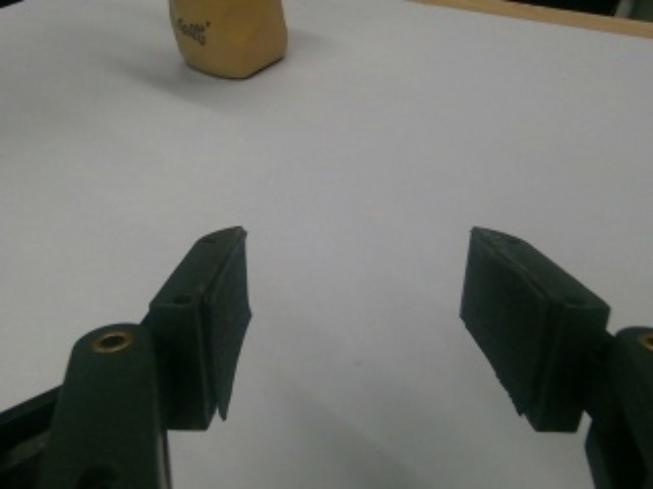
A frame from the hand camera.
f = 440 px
- how much deeper in the frame is the surface at (274, 41) than the surface at (603, 306)
Answer in centimeters.
- About 23.5 centimeters further away.
- Is the surface at (52, 251) or the surface at (386, 106) the nearer one?
- That would be the surface at (52, 251).
- does the surface at (421, 286) sit closer to the lens than the surface at (560, 145) does
Answer yes or no.
- yes
- Can you tell how far the surface at (358, 192) is from the camera? Answer in centimeters.
- Estimated at 21.9 centimeters.
- How far off is the surface at (603, 306) from the surface at (560, 145)? Answer in centimeters.
- About 18.7 centimeters apart.
